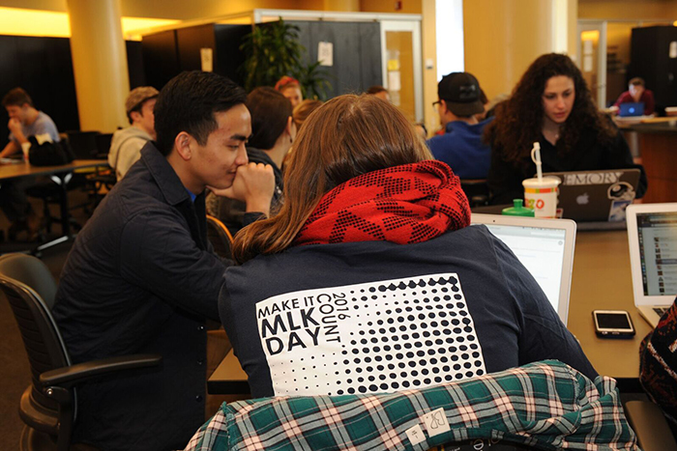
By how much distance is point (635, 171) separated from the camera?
2090 millimetres

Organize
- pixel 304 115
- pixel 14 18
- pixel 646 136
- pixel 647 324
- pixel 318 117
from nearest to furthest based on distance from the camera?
pixel 318 117 → pixel 647 324 → pixel 304 115 → pixel 646 136 → pixel 14 18

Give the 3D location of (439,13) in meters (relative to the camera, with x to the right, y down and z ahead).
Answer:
(1.75, -3.69, 11.08)

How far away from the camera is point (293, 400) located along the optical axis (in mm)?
700

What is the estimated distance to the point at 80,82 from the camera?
9.77 m

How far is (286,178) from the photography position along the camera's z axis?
1.10 m

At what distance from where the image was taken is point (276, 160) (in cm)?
298

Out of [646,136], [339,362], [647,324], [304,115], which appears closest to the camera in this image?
[339,362]

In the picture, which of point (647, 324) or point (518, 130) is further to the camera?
point (518, 130)

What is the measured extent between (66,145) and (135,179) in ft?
17.5

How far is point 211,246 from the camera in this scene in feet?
6.73

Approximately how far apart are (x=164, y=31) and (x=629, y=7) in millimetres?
10144

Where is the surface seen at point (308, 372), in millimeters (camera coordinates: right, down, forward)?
(-42, 205, 890)

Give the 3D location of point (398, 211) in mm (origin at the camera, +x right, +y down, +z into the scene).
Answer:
(91, -20, 959)

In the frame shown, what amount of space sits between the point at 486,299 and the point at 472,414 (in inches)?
10.8

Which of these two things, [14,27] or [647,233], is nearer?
[647,233]

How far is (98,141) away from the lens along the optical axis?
7660 millimetres

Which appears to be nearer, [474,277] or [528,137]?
[474,277]

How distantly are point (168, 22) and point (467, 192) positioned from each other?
9651 mm

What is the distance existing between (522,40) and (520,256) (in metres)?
3.79

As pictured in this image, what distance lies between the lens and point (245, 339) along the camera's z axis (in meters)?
0.94

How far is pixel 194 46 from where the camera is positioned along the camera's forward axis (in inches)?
366

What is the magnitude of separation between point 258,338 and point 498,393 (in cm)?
37
